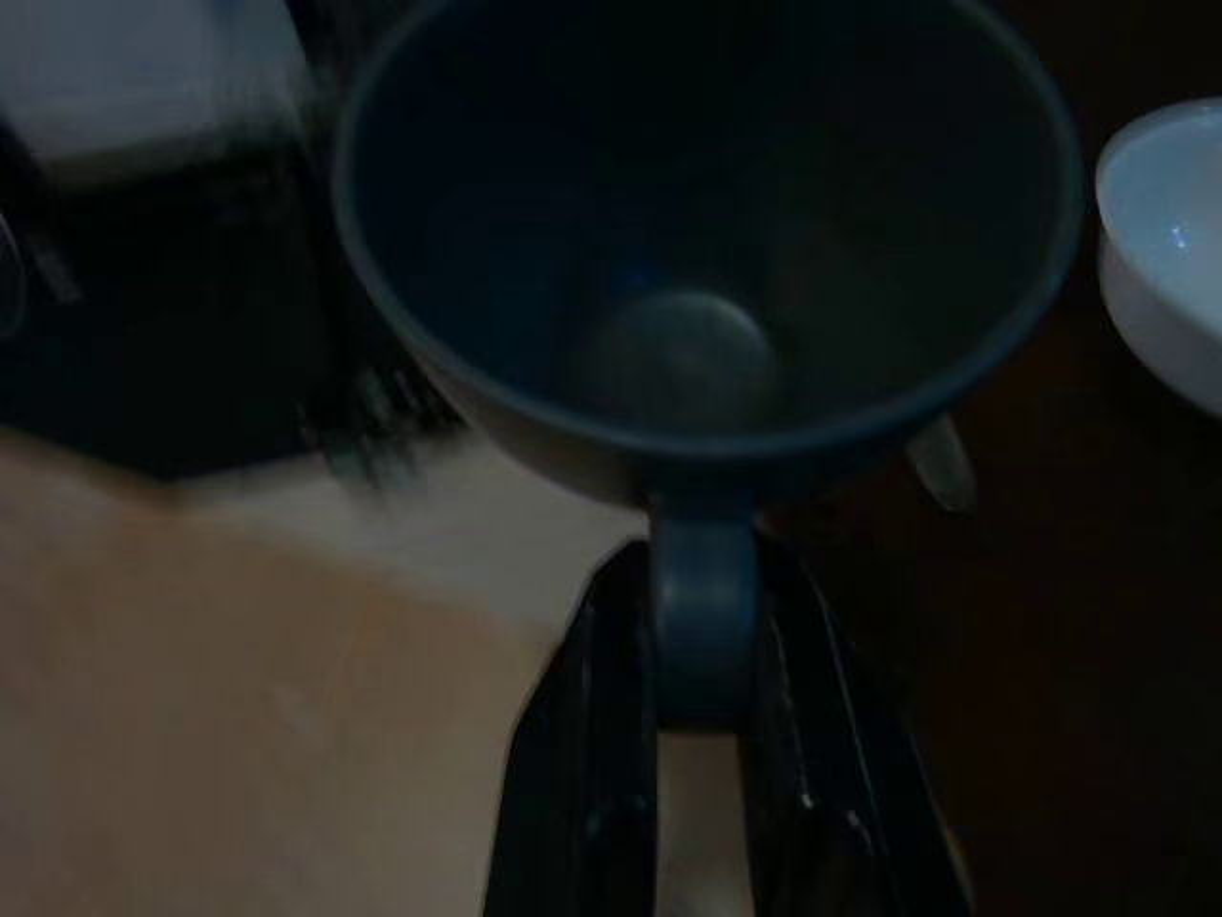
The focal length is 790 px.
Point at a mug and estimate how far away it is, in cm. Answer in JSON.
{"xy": [709, 228], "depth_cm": 15.1}
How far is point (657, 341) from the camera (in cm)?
15.5
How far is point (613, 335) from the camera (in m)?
0.155
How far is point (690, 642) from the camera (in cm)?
8.1
